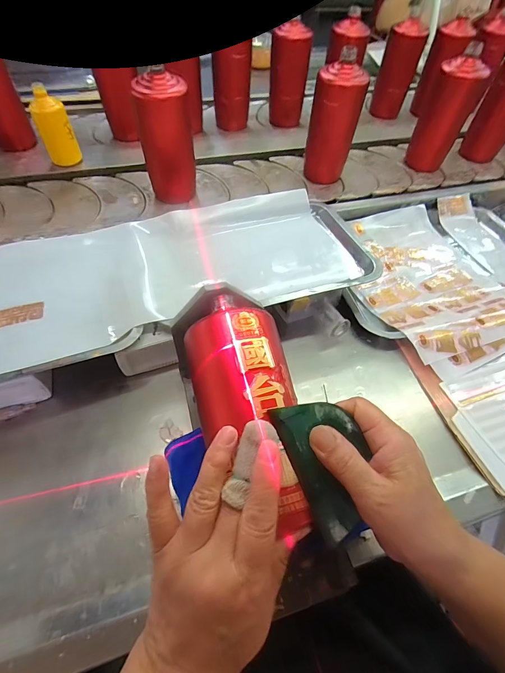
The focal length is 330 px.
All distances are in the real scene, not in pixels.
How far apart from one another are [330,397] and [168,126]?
0.458 m

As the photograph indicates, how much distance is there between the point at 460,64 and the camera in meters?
0.550

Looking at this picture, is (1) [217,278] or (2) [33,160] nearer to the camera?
(1) [217,278]

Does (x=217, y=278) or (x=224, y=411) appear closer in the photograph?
(x=224, y=411)

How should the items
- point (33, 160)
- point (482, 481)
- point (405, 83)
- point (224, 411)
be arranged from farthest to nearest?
point (405, 83) → point (33, 160) → point (482, 481) → point (224, 411)

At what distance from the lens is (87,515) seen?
0.999ft

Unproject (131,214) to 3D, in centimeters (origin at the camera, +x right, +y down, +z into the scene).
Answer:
(-20.7, -20.8, 55.8)

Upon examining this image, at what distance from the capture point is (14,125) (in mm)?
634

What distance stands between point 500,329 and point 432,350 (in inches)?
4.22

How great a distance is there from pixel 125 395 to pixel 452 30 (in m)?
0.991

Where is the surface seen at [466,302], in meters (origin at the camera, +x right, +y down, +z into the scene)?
(0.308, -0.050, 0.473)

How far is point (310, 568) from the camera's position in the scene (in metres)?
0.268

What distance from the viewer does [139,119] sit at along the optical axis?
0.481m

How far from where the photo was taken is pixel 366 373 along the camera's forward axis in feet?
1.335

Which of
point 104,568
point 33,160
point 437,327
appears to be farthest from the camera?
point 33,160

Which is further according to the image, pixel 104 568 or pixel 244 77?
pixel 244 77

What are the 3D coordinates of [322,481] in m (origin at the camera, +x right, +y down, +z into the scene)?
(0.049, 0.101, 0.229)

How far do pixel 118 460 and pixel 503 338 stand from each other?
1.595 feet

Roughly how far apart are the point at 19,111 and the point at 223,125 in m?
0.402

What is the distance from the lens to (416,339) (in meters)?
0.415

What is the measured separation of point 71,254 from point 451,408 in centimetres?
50.5

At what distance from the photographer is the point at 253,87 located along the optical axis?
2.781ft

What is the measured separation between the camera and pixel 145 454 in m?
0.341
